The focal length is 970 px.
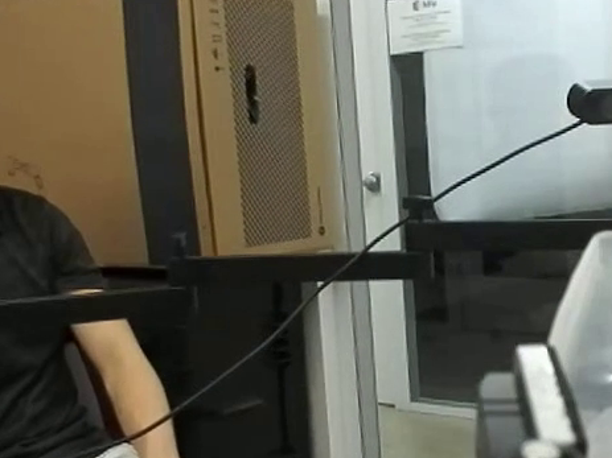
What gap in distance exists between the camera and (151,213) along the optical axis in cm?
226.8

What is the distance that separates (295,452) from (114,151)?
3.120 ft

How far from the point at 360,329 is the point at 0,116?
1.129m

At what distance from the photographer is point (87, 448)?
1.786 meters

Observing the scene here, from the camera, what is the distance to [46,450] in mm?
1740

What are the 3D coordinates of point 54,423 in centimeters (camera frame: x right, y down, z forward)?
(-43.7, 34.5, 176.3)

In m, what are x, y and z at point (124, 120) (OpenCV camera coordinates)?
(-0.397, -0.239, 2.283)

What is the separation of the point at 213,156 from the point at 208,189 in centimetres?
7.8

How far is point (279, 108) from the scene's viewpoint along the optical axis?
8.040 ft

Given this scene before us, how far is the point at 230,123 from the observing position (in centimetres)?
226.2

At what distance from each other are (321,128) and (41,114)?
68.7 centimetres

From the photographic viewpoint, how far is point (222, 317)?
7.148 ft

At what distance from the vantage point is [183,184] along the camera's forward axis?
7.210 feet

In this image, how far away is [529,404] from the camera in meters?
0.142

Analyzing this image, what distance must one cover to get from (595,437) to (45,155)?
7.740ft

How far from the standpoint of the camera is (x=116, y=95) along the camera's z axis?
2.286m

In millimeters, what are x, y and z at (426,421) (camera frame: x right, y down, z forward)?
(537, 864, 4257)
